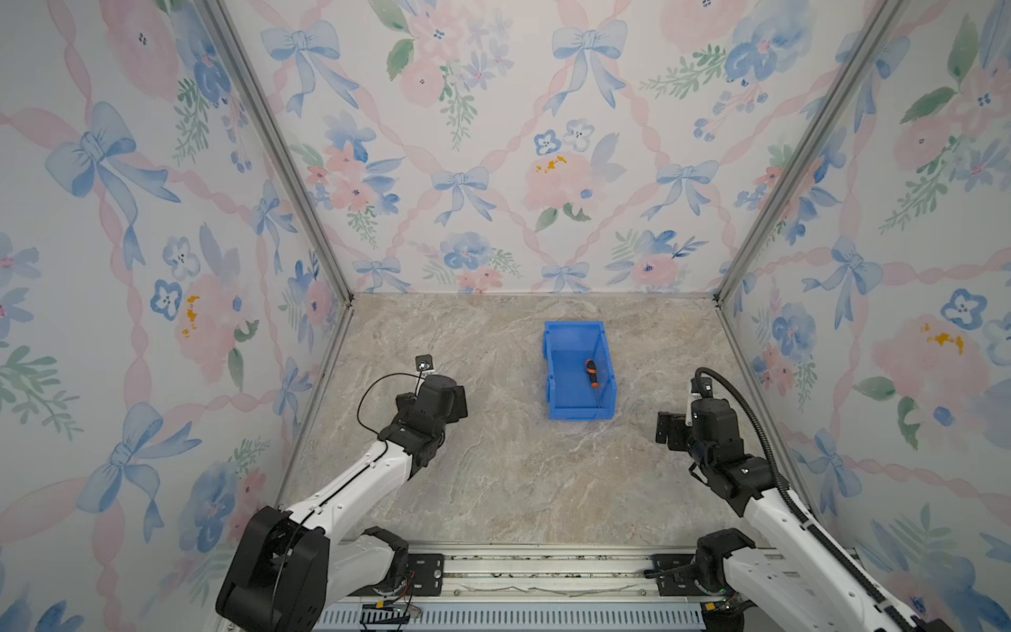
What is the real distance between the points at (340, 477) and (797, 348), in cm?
102.2
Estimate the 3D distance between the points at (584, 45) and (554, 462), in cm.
86.7
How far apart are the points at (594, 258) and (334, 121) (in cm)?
73.7
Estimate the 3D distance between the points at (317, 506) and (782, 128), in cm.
112.9
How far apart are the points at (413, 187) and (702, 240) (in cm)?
79.8
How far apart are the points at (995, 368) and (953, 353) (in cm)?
5.4
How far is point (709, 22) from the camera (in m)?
0.733
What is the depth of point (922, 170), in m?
0.651
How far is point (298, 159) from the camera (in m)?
0.924
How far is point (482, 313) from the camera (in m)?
1.177
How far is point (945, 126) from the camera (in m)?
0.615
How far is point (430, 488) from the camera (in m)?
0.863
